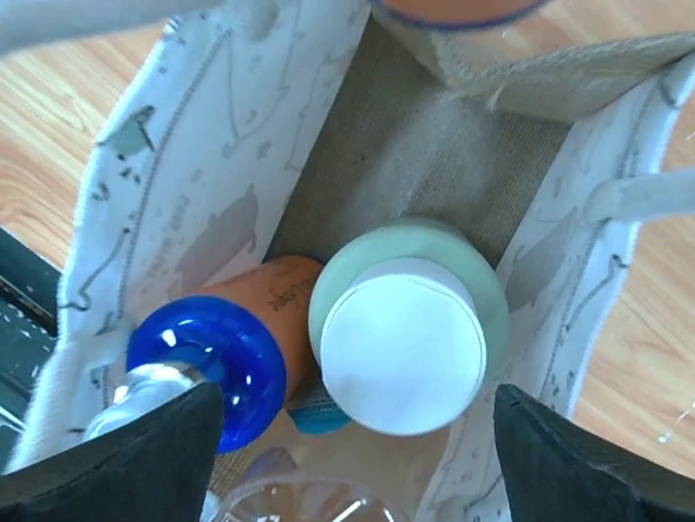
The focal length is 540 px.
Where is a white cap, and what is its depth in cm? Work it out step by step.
Location: (403, 355)
Edges: (322, 374), (479, 322)
Size in pixels = sqrt((479 - 322)^2 + (374 - 322)^2) = 165 px
True size: about 4.6 cm
Distance from the camera = focal length * true size / size in pixels = 540 * 4.6 / 165 = 15.1 cm
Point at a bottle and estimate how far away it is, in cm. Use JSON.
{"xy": [409, 316], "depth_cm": 14.7}
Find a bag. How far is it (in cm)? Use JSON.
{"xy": [255, 144], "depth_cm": 22.6}
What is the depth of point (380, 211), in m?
0.29
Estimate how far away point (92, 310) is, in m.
0.17
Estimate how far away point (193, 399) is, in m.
0.13
